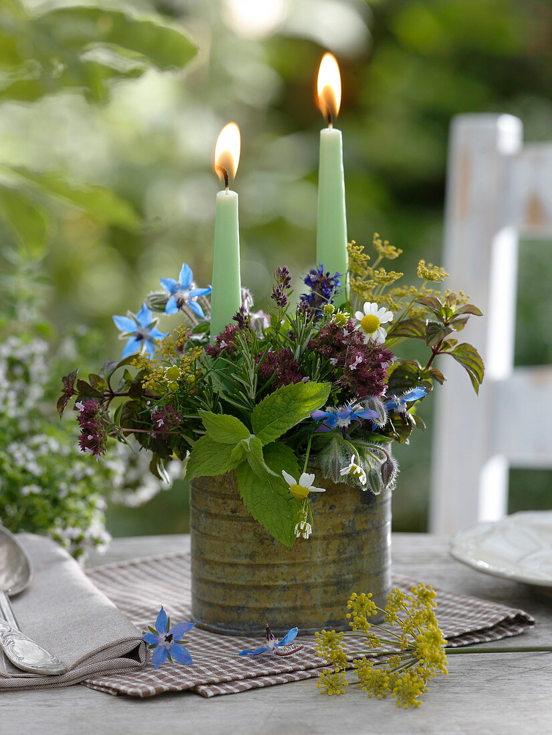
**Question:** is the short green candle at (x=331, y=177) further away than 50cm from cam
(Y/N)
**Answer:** Y.

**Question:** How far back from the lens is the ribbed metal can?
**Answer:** Around 66.9cm.

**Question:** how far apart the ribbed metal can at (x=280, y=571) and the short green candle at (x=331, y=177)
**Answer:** Around 21.2cm.

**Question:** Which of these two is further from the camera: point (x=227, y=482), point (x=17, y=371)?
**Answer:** Point (x=17, y=371).

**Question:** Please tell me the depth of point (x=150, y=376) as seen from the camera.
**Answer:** Around 66.1cm.

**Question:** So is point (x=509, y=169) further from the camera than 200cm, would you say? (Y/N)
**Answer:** N.

